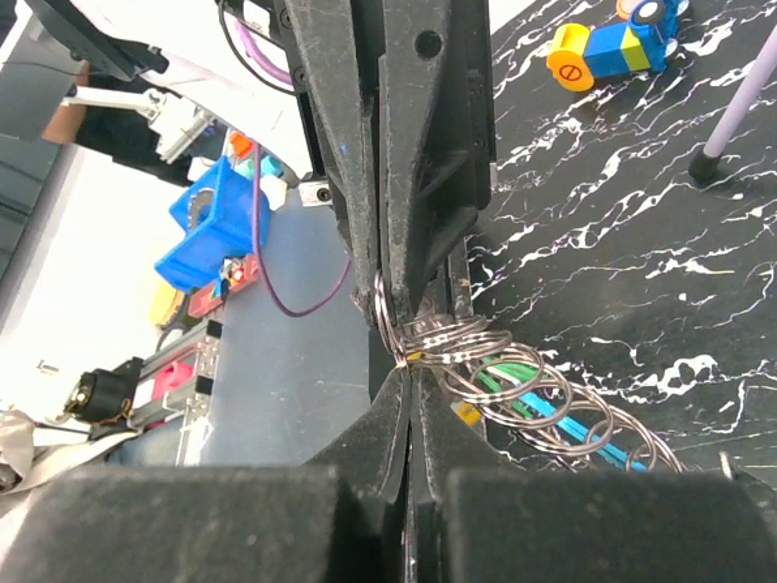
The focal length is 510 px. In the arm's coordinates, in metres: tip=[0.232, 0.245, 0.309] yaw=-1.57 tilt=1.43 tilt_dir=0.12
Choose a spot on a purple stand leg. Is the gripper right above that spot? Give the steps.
Purple stand leg: at (705, 164)
Going straight down, the gripper lands at: (688, 507)
Gap right in the picture ≈ 0.081 m
Gap up in the picture ≈ 0.249 m
Picture right, in the arm's axes = (cos(yaw), sin(yaw)) = (cos(-1.57), sin(-1.57)) = (0.001, -1.000)
Picture up, in the arm's axes = (-sin(yaw), cos(yaw)) = (1.000, 0.001)
Move = gap right × picture right + gap up × picture up = 0.081 × (0.001, -1.000) + 0.249 × (1.000, 0.001) = (0.249, -0.081) m
Goal = tip + move = (0.232, 0.245) + (0.249, -0.081) = (0.481, 0.164) m
Distance to move = √(0.249² + (-0.081)²) = 0.262 m
Lined up (within 0.02 m)? 0.262 ≥ 0.02, so no
